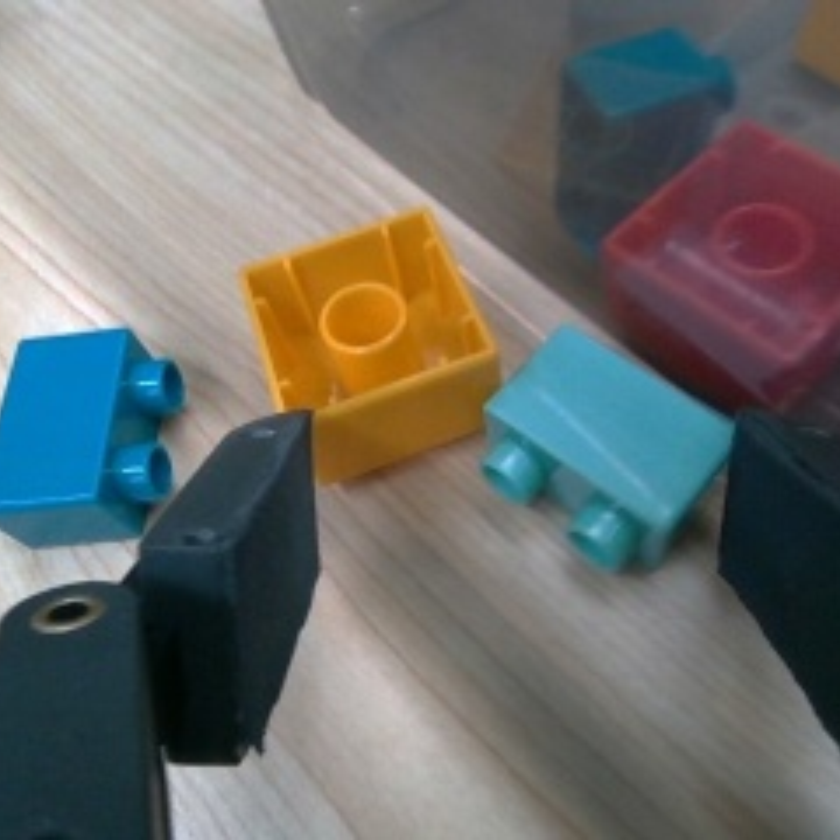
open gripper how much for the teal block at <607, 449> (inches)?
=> About 1.2 inches.
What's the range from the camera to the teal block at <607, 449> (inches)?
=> It's 4.1 inches away.
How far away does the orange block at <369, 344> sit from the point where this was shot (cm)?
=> Depth: 11.9 centimetres.
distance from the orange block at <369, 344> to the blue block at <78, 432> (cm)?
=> My estimate is 4.6 centimetres.
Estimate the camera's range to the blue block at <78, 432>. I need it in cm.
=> The camera is 11.5 centimetres from the blue block at <78, 432>.
